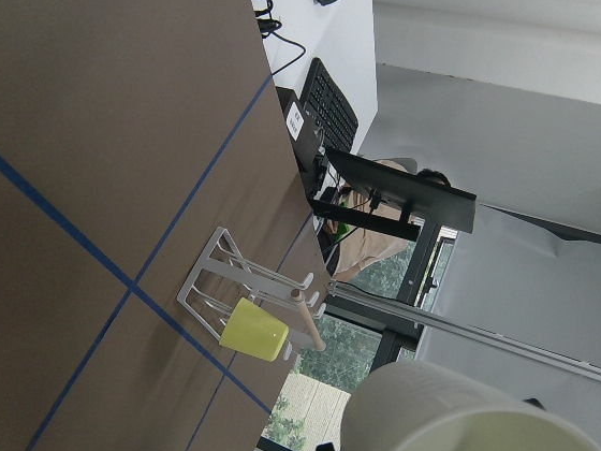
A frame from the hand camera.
Prompt: In terms of distance to the camera, which is greater: point [374, 450] or point [32, 186]?
Response: point [32, 186]

Prompt: Please tell me the depth of point [376, 192] as seen from the camera. Roughly is fine.
Response: 48 in

Prompt: Quick one: point [247, 99] nearer the lens than point [330, 185]?
Response: yes

Prompt: Say whether point [243, 166] is located less than 13 in from the camera that shot this.
Response: no

Prompt: What's the depth of point [85, 329] in this frame? Roughly is fine.
Response: 23 in

